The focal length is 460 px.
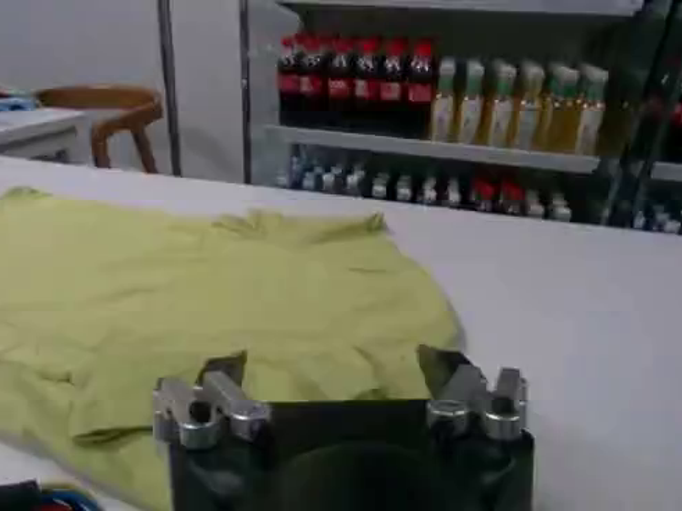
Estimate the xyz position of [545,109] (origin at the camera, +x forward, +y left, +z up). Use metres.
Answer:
(1.187, -0.517, 0.372)

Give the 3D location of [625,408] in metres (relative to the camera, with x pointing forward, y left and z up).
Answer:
(0.277, -0.170, -0.092)

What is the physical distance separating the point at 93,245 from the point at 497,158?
1042 millimetres

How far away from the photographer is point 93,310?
1.102ft

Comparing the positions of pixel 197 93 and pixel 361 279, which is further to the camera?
pixel 197 93

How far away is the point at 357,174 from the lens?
1395mm

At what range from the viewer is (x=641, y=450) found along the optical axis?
0.25 m

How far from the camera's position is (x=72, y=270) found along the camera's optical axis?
390 millimetres

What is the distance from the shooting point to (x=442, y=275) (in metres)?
0.42

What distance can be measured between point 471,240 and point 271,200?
245 mm

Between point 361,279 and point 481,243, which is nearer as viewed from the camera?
point 361,279

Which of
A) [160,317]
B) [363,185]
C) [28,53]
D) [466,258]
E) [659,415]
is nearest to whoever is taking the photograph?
[659,415]

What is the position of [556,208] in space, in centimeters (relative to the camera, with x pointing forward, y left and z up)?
(127.9, -58.9, 12.7)

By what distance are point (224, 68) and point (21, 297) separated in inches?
68.06

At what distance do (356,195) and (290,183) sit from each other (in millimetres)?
208

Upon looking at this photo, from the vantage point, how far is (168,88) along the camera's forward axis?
76.40 inches

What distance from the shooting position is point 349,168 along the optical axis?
146.0cm

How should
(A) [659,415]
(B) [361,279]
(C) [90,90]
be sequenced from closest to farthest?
(A) [659,415]
(B) [361,279]
(C) [90,90]

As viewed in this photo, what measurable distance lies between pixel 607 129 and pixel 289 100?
2.733 feet

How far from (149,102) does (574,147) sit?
57.16 inches

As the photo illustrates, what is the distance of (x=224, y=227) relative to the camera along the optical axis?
1.601 feet

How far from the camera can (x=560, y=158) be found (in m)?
1.19

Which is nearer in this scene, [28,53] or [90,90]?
[90,90]
